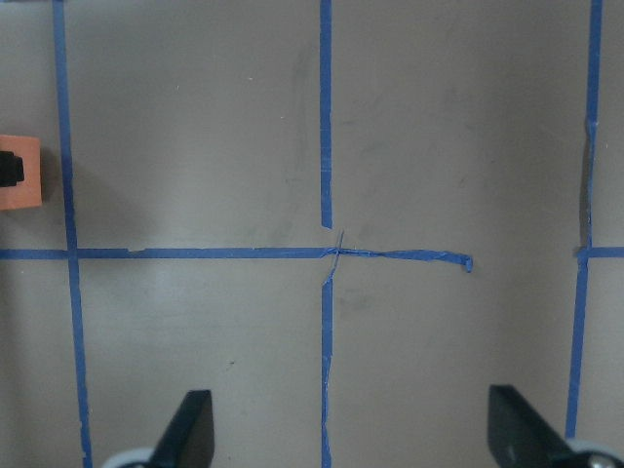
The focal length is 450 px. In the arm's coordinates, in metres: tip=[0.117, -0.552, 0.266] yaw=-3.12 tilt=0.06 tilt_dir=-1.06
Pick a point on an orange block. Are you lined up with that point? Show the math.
Orange block: pixel (24, 195)
Spot straight below the gripper: (337, 281)
Gap right in the picture ≈ -0.273 m
Gap up in the picture ≈ 0.087 m
Picture right, in the arm's axes = (cos(yaw), sin(yaw)) = (cos(-3.12), sin(-3.12)) = (-1.000, -0.022)
Picture up, in the arm's axes = (-sin(yaw), cos(yaw)) = (0.022, -1.000)
Move = gap right × picture right + gap up × picture up = -0.273 × (-1.000, -0.022) + 0.087 × (0.022, -1.000) = (0.275, -0.081) m
Goal = tip + move = (0.117, -0.552) + (0.275, -0.081) = (0.392, -0.633) m
Distance to move = √(0.275² + (-0.081)²) = 0.287 m
Lined up (within 0.02 m)? 0.287 ≥ 0.02, so no
